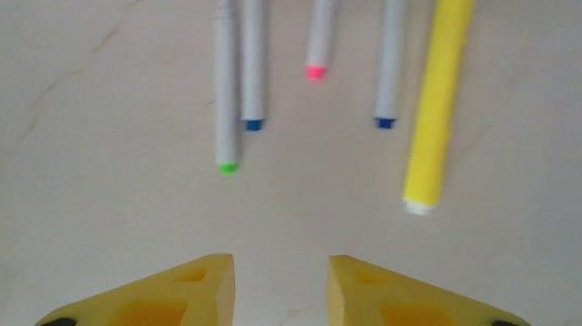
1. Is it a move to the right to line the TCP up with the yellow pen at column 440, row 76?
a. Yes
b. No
a.
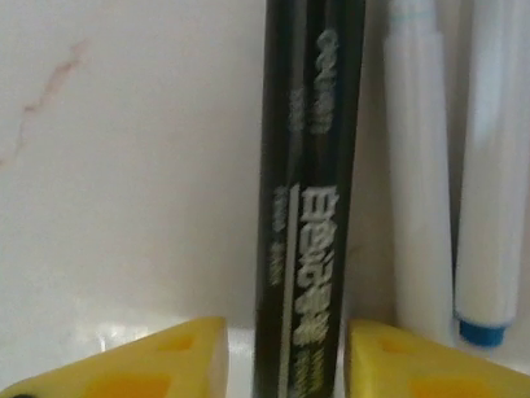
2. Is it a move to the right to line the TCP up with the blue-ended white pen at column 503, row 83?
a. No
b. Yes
b.
